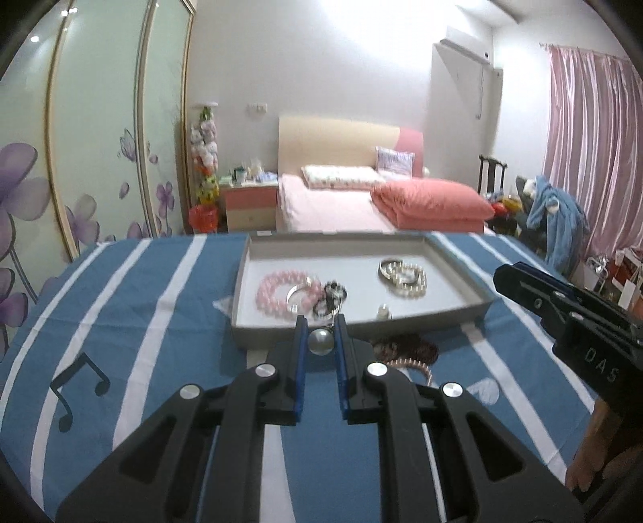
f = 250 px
- distance the grey tray at (462, 278) to the nightstand at (251, 203) (feet): 6.0
- distance the surface at (124, 212) to the bed at (342, 205) (feet): 4.3
- distance the large pearl bead at (320, 342) to the surface at (253, 115) (feet): 7.4
- distance the surface at (201, 215) to the surface at (399, 202) (feet): 4.8
- distance the surface at (154, 271) to the surface at (363, 386) (feet): 1.3
- lens-to-large pearl bead at (320, 342) distance (feet): 0.4
- the nightstand at (251, 203) depth estimate (feet): 6.3
- proximity winner the bed at (342, 205) vs the surface at (363, 386): surface at (363, 386)
